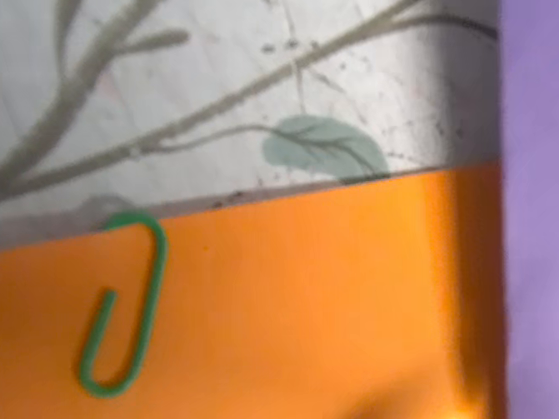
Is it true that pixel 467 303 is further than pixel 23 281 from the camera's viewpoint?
Yes

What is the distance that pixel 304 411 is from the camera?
93mm

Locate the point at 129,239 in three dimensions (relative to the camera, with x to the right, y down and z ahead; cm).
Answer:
(-1.8, 0.4, 8.1)

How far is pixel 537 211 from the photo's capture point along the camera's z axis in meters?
0.086

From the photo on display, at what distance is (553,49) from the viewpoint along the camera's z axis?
78 mm

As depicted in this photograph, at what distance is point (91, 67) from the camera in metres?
0.078

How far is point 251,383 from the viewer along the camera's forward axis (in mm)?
89

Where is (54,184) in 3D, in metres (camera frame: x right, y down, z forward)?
(-0.024, -0.002, 0.078)

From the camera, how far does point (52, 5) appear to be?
0.076 m

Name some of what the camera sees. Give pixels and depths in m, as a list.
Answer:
- orange paper sheet (260, 326): 0.089 m
- green paperclip (122, 307): 0.081 m

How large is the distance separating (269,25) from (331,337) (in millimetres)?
45

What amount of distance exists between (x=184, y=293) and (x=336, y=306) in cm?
2.4

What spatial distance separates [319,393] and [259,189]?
33 millimetres

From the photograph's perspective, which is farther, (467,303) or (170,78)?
(467,303)

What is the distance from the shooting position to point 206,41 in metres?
0.083

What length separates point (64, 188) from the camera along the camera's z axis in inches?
3.08

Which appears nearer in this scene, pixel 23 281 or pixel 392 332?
pixel 23 281

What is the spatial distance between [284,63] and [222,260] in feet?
0.090
